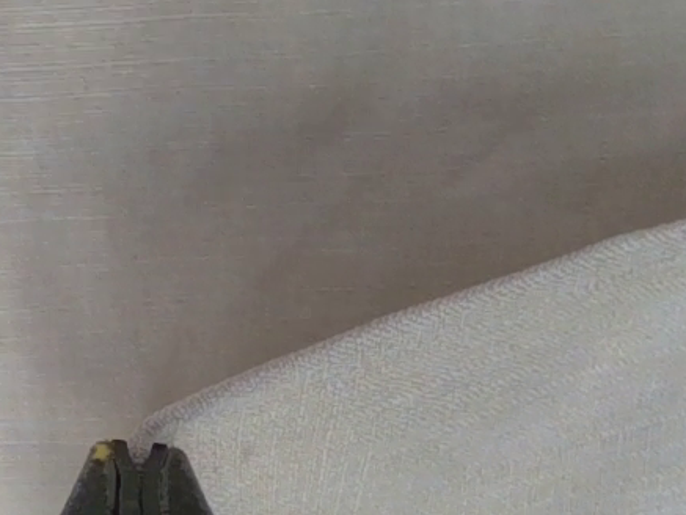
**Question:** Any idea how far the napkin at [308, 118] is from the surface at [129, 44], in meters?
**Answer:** 0.040 m.

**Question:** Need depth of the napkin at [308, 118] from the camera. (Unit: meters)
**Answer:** 0.220 m.

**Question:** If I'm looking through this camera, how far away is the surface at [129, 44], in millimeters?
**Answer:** 207 mm.

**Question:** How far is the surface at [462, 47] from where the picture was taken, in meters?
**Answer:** 0.223 m.

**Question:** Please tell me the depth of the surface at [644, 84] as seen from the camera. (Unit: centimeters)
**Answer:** 23.4 cm.

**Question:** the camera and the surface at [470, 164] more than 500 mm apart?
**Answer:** No.

